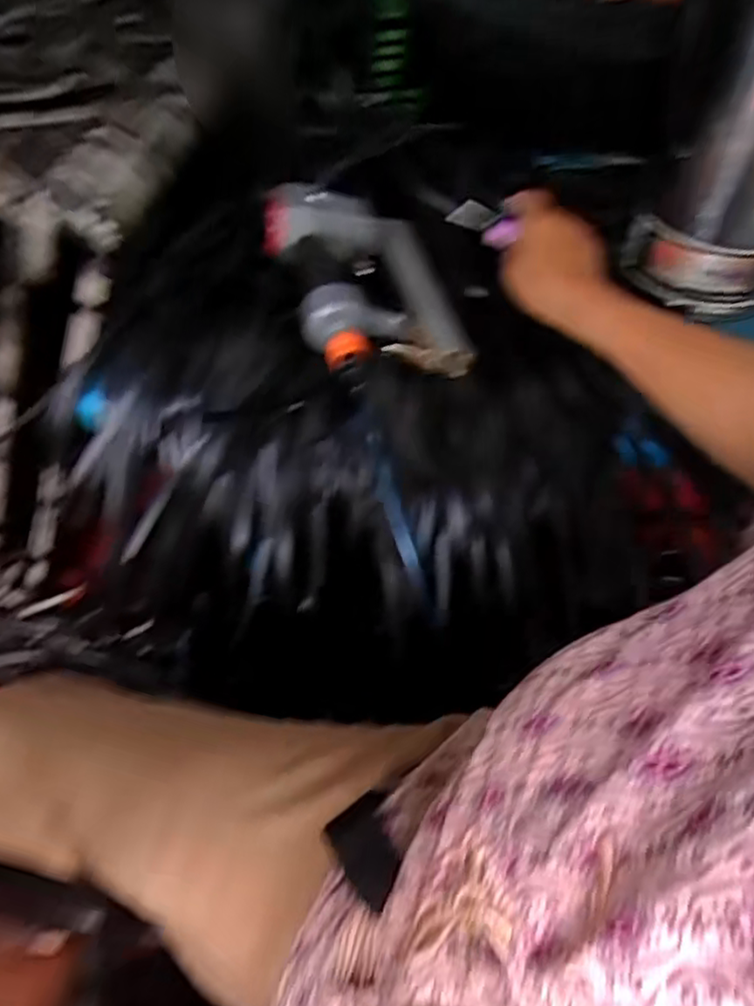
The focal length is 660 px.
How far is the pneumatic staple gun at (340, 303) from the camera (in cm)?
61.4
